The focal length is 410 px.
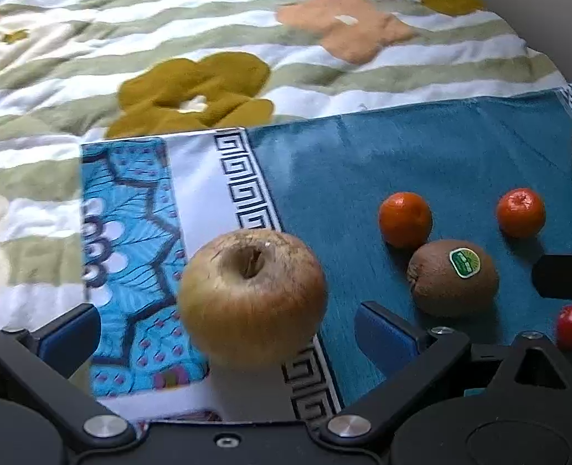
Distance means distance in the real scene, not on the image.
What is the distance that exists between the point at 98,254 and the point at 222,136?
0.13m

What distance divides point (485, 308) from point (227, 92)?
51.9 cm

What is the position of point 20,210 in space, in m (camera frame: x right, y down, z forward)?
(-0.355, -0.027, 0.475)

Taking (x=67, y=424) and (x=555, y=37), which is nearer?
(x=67, y=424)

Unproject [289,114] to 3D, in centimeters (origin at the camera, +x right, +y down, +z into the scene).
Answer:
(0.7, -17.4, 59.7)

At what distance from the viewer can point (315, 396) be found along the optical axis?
0.701 feet

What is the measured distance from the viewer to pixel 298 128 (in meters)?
0.33

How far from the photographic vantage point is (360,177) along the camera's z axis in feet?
1.00

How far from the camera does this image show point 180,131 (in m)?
0.58

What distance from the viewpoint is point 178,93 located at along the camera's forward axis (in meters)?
0.62

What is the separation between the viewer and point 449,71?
73.7 cm

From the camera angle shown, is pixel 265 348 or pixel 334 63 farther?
pixel 334 63

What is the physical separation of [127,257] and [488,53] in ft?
2.84

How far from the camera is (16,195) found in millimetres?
488

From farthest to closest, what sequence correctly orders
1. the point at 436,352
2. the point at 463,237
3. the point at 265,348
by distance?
the point at 463,237 → the point at 265,348 → the point at 436,352

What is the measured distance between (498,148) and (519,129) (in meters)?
0.05

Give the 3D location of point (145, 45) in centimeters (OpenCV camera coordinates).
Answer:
(-25.9, -35.7, 69.8)

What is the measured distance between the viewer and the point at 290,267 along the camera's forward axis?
0.18m

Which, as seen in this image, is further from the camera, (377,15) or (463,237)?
(377,15)

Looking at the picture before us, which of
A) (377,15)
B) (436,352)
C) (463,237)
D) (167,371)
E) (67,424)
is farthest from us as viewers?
(377,15)

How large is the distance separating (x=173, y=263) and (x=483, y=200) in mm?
240

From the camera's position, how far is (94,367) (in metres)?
0.20

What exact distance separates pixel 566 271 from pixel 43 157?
637mm
